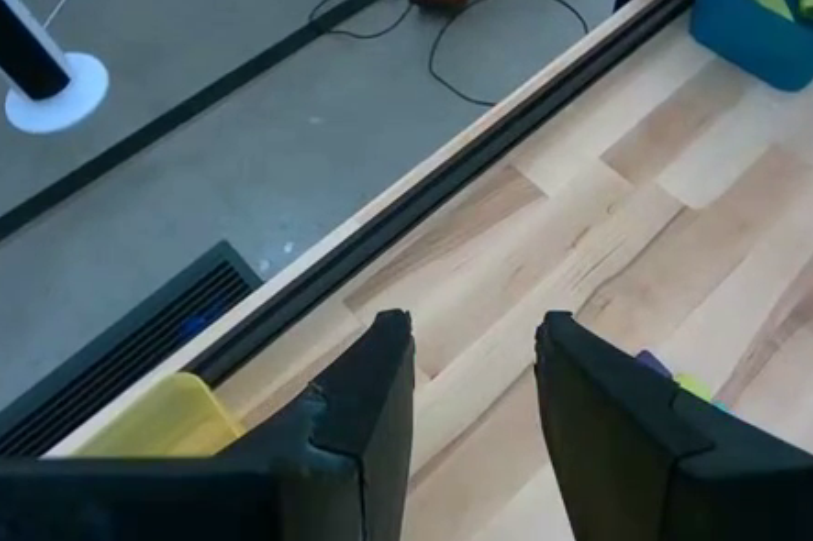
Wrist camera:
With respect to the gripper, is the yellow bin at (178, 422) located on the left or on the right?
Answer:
With the gripper as reference, the yellow bin at (178, 422) sits to the left.
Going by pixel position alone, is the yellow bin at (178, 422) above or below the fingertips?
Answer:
In the photo, the yellow bin at (178, 422) is below the fingertips.
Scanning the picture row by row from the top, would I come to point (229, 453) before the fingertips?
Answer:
No.
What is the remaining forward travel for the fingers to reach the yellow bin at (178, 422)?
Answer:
For the fingertips to be even with the yellow bin at (178, 422), the arm must advance 0.221 metres.
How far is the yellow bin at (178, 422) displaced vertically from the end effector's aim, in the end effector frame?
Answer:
From the hand camera's perspective, the yellow bin at (178, 422) is offset from the gripper centerline by 0.191 metres down.
